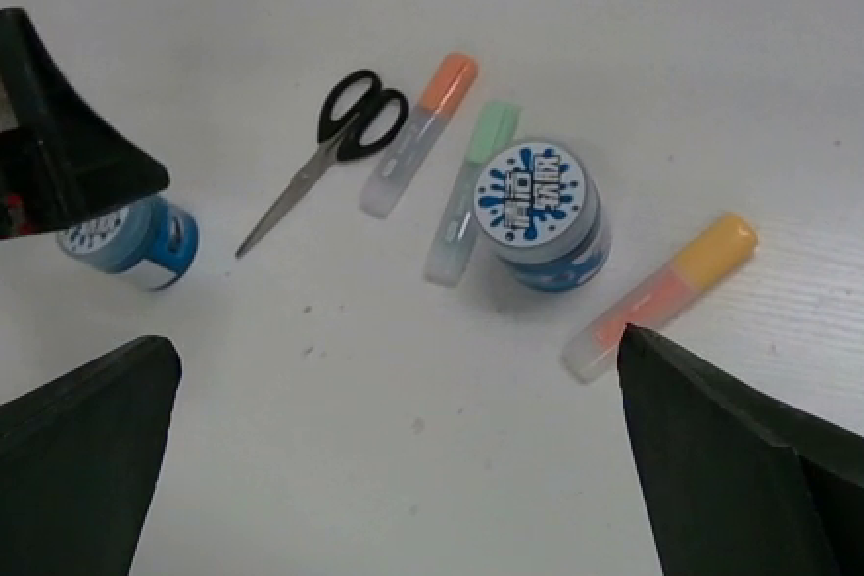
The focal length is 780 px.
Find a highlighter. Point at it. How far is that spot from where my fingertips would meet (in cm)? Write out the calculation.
Where the fingertips would meet: at (395, 348), depth ≈ 14.9 cm
Highlighter: at (725, 243), depth ≈ 40.4 cm
Ahead = object depth - fingertip depth = 40.4 - 14.9 = 25.5 cm
Right of the fingertips ≈ 16.4 cm
Down from the fingertips ≈ -2.2 cm
Straight-line distance = sqrt(ahead^2 + right^2 + down^2) = sqrt(25.5^2 + 16.4^2 + (-2.2)^2) = 30.4 cm
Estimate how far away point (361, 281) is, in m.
0.489
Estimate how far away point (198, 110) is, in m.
0.589
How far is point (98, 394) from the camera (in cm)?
11.4
